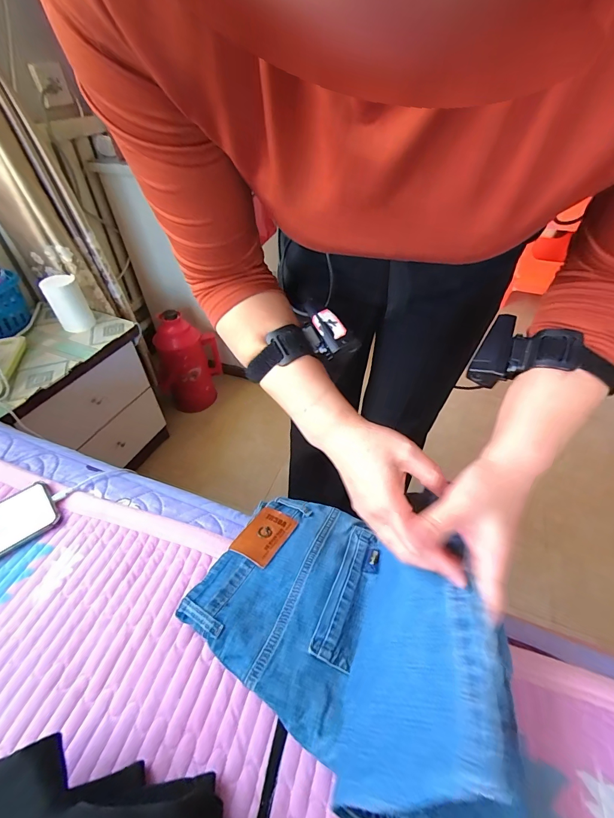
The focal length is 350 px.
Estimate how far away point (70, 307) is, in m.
0.839
